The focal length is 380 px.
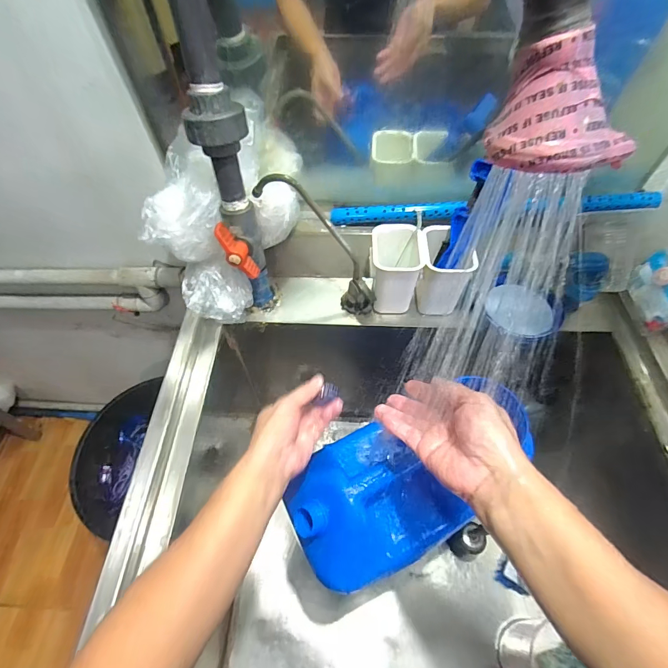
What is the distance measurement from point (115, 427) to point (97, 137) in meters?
0.662

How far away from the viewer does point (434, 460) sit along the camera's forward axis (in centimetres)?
32.6

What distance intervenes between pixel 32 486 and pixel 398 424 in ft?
5.114

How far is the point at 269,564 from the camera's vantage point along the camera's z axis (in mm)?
753

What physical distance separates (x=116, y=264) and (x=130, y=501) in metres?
0.519

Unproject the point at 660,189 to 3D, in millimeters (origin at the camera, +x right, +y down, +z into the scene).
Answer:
(494, -218, 577)

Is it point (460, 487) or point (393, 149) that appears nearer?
point (460, 487)

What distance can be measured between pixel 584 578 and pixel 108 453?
989 mm

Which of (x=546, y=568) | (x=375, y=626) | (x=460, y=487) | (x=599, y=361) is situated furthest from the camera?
(x=375, y=626)

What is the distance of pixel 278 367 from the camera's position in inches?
41.15

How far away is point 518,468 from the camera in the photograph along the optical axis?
277 millimetres

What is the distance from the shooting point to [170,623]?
0.288 m

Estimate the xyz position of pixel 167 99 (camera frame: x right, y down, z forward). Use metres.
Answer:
(-0.223, -0.313, 0.509)

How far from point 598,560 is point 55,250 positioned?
953mm

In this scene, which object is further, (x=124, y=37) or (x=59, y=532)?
(x=59, y=532)

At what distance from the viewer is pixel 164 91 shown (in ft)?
1.650

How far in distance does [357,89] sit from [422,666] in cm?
120.0

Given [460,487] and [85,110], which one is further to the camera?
[85,110]

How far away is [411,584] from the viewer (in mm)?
748

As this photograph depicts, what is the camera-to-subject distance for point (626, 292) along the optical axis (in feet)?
1.954

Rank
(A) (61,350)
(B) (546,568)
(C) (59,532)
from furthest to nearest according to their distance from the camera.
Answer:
(A) (61,350), (C) (59,532), (B) (546,568)

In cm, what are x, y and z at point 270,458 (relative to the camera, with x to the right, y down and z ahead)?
(-6.2, 12.1, 37.0)

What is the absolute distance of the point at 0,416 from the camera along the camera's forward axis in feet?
4.224
